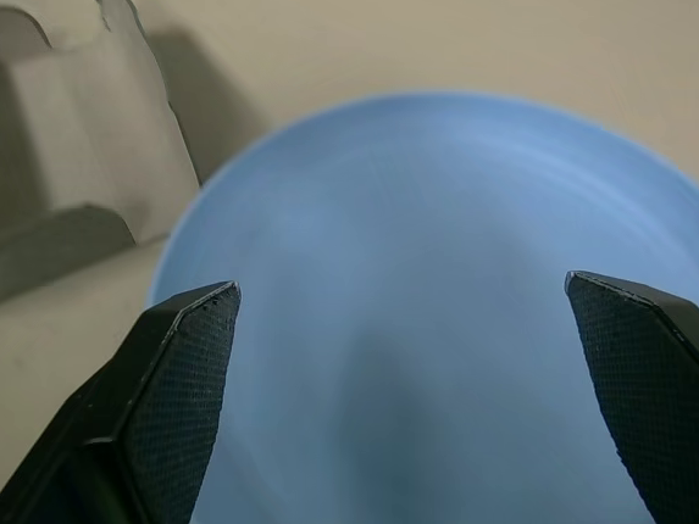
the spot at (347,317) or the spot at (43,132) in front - the spot at (347,317)
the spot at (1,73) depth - 9.8 inches
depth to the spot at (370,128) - 8.0 inches
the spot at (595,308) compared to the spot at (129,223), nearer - the spot at (595,308)
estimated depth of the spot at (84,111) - 9.4 inches
